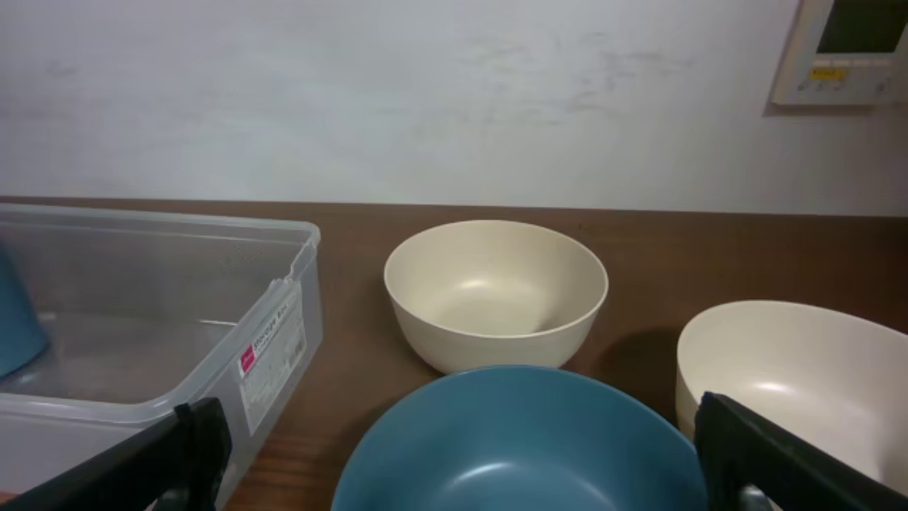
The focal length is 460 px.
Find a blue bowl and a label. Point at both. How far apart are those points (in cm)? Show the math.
Blue bowl: pixel (512, 437), depth ~ 26.4 cm
Label: pixel (273, 355), depth ~ 28.4 cm
Gap across the image ~ 15.2 cm
Depth gap = 28.4 - 26.4 = 2.0 cm
Straight-line distance = sqrt(gap across the image**2 + depth gap**2) = sqrt(15.2**2 + 2.0**2) = 15.3 cm
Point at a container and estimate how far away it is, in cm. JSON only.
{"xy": [175, 295], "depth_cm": 38.9}
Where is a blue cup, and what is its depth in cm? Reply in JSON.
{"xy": [23, 339], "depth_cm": 35.9}
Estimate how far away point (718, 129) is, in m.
0.57
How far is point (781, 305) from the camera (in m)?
0.31
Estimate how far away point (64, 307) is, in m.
0.41
